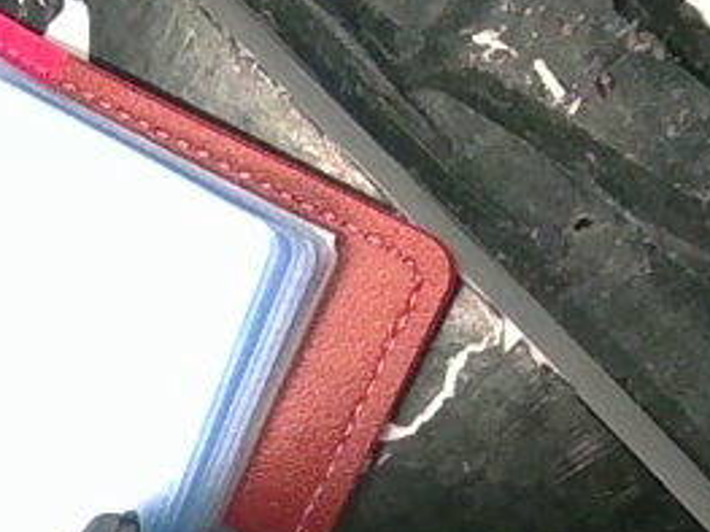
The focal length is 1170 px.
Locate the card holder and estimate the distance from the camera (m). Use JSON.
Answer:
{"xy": [341, 371], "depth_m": 0.142}

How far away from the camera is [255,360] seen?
14.0 cm

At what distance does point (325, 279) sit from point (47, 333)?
0.038m

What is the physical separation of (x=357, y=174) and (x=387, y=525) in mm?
43

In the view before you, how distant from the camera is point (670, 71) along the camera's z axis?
14.2cm

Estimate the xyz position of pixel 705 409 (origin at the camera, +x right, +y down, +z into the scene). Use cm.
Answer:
(4.1, 1.7, 14.5)

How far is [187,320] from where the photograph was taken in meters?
0.142

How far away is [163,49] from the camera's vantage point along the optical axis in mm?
152

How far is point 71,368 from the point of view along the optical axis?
0.486 feet

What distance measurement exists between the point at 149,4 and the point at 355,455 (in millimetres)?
63

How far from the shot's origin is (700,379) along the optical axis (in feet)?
0.476

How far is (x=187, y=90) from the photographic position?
15.1 cm

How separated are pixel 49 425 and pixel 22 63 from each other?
48 mm

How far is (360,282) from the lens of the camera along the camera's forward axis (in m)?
0.141

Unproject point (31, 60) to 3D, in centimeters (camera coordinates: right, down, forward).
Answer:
(-4.3, -2.7, 15.4)
